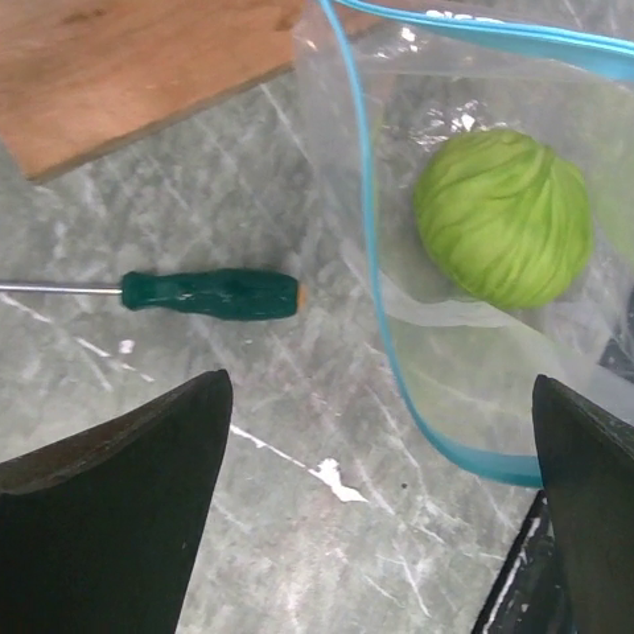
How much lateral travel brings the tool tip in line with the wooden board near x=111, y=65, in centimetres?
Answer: It's 14.2 cm left.
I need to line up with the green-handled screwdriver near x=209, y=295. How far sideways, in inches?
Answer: 3.6 in left to line up with the green-handled screwdriver near x=209, y=295.
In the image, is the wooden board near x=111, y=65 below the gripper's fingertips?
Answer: No.
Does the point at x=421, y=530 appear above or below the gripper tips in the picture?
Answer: The point at x=421, y=530 appears below the gripper tips in the picture.
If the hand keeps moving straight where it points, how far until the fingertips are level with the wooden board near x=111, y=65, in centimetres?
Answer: Looks like 19.5 cm.
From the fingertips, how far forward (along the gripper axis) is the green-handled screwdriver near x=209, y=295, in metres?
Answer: The green-handled screwdriver near x=209, y=295 is 0.108 m ahead.
